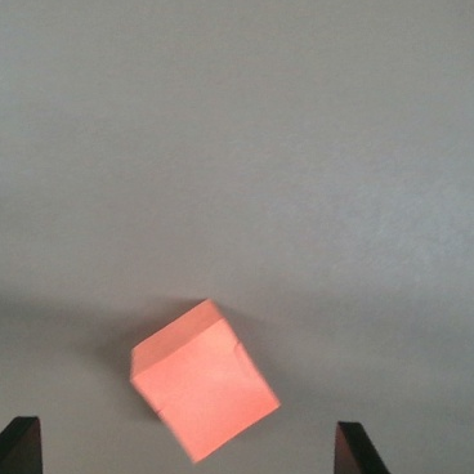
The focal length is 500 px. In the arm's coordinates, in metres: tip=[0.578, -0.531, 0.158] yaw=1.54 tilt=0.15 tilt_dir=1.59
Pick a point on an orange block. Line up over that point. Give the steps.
Orange block: pixel (204, 379)
Going straight down, the gripper lands at: (171, 361)
Offset right in the image ~ 0.017 m
Offset up in the image ~ -0.010 m
Image right, in the arm's axes = (cos(yaw), sin(yaw)) = (cos(1.54), sin(1.54)) = (0.031, 1.000)
Image up, in the arm's axes = (-sin(yaw), cos(yaw)) = (-1.000, 0.031)
Move = offset right * image right + offset up * image up = 0.017 * (0.031, 1.000) + (-0.010) * (-1.000, 0.031) = (0.011, 0.017) m
New position = tip + move = (0.578, -0.531) + (0.011, 0.017) = (0.589, -0.514) m
Length of the move = sqrt(0.011**2 + 0.017**2) = 0.02025 m
Lined up before the move (within 0.02 m)? 0.02025 >= 0.02, so no
